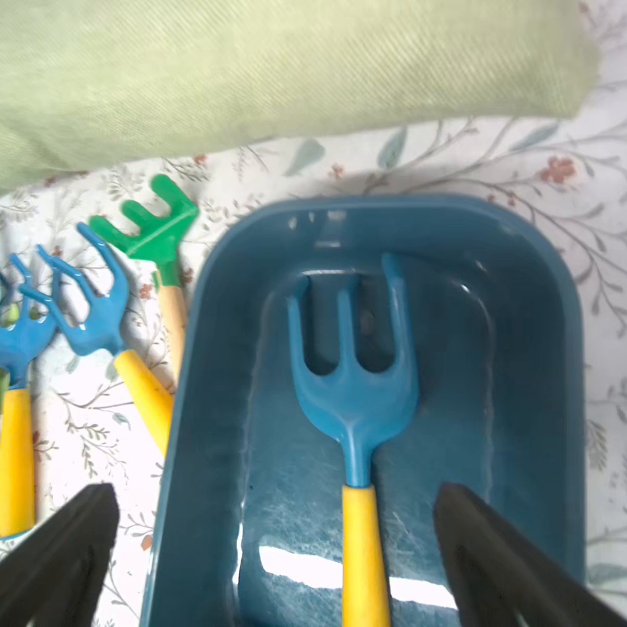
**Question:** Judging by the image, which way, down or up, should the green rake seen at (158, 222) go to reach the storage box seen at (206, 380)?
**Answer:** down

**Question:** On which side of the gripper's jaws does the storage box seen at (206, 380) appear in the photo, left or right?
**Answer:** left

**Question:** If a person nudged the green rake seen at (158, 222) into line with the gripper, toward which side of the image would they nudge it?
**Answer:** right

